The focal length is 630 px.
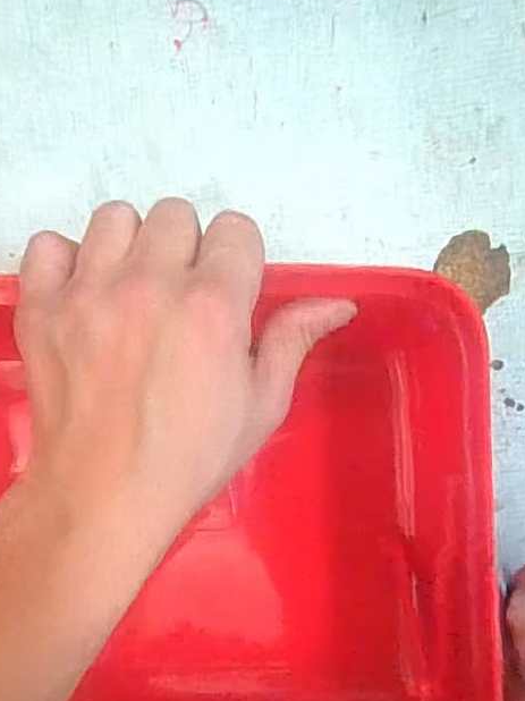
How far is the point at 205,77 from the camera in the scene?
0.321 meters

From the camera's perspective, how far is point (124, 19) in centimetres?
32.7

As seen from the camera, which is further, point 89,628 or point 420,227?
point 420,227

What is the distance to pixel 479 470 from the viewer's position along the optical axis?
228 mm

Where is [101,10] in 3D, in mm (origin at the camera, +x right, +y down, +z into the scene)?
(-81, -169, 329)

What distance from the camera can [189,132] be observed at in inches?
12.61

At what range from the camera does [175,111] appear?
321 millimetres

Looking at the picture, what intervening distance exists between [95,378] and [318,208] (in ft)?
0.519

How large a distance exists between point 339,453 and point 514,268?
12.0cm

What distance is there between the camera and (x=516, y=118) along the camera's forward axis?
0.310 meters

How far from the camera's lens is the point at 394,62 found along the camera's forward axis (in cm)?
31.5

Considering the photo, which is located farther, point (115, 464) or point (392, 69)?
point (392, 69)

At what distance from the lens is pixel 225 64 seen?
1.054 feet

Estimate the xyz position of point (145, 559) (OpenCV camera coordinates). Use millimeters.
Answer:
(-38, 69, 204)

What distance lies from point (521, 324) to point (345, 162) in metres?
0.114

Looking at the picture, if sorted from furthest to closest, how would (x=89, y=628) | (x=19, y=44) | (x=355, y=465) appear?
(x=19, y=44), (x=355, y=465), (x=89, y=628)

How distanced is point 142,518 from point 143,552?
1.2 cm

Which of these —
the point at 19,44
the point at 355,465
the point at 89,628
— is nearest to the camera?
the point at 89,628

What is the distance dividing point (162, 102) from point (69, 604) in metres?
0.240

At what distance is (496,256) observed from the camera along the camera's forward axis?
30.5 cm

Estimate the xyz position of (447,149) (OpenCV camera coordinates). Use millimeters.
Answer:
(88, -95, 310)

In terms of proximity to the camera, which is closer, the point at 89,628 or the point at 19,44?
the point at 89,628

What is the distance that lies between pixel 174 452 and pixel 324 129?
18.9 cm
